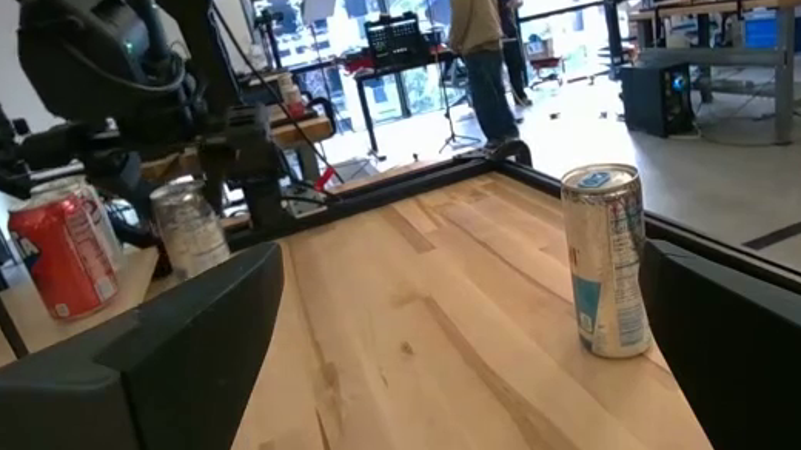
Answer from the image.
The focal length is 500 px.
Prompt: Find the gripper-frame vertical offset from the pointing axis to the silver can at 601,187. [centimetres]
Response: 5.8 cm down

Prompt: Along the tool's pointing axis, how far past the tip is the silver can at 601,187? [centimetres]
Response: Approx. 20.9 cm

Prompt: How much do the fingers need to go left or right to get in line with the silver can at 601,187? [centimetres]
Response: 10.4 cm right

